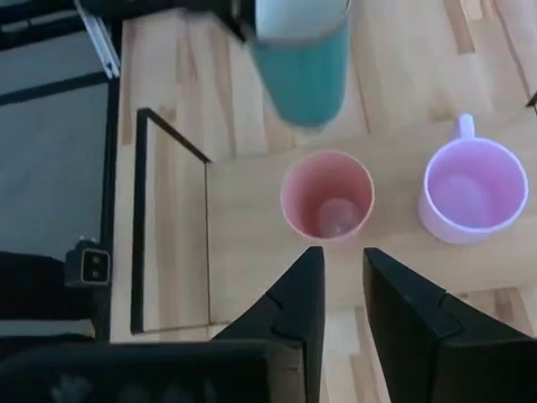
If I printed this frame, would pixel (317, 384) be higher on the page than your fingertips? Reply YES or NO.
NO.
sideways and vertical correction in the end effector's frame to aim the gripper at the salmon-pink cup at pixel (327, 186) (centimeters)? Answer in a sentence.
Aligning the claw with the salmon-pink cup at pixel (327, 186) in gripper coordinates takes 0.1 cm left and 6.2 cm down.
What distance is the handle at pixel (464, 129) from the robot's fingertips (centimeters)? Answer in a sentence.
From the end effector fingertips to the handle at pixel (464, 129) it is 27.8 cm.
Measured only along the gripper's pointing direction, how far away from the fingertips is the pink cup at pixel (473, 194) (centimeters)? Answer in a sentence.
The fingertips would draw level with the pink cup at pixel (473, 194) after a forward move of 27.4 cm.
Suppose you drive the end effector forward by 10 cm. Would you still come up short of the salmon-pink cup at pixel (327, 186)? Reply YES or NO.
YES
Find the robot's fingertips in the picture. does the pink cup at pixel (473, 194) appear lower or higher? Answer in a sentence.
The pink cup at pixel (473, 194) is higher in the picture.
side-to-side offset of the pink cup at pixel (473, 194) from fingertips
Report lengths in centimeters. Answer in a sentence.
The side offset from the fingertips to the pink cup at pixel (473, 194) works out to 15.8 cm right.
